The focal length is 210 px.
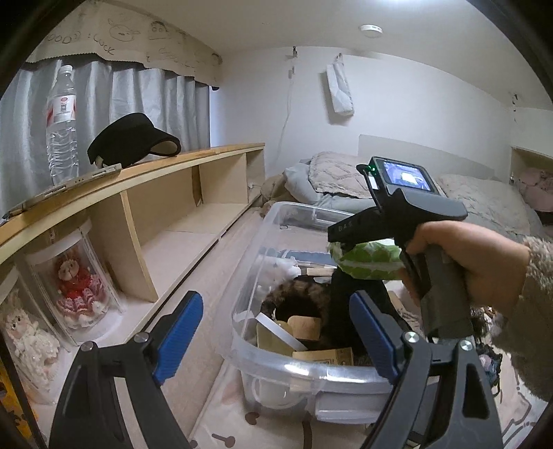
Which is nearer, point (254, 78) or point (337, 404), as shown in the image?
point (337, 404)

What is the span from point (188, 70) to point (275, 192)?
2.528 feet

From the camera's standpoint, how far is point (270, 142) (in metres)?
1.18

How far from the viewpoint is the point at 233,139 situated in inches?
47.60

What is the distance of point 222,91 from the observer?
3.520 feet

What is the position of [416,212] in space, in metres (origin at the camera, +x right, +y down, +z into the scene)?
(0.110, -0.020, 0.138)

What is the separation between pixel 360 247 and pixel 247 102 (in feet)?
3.96

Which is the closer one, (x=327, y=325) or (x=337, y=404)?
(x=337, y=404)

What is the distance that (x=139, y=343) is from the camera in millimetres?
66

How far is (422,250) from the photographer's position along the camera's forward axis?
147 millimetres

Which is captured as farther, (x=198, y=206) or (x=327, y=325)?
(x=198, y=206)

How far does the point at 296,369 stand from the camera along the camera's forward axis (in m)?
0.12

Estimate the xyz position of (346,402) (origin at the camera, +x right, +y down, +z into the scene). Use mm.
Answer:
(56, 129, 122)

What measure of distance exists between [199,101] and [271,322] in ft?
3.83

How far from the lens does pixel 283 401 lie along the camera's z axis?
0.695 ft

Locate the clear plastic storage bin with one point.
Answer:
[287, 375]

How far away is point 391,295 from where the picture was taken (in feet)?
1.42

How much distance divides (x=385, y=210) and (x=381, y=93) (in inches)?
47.74
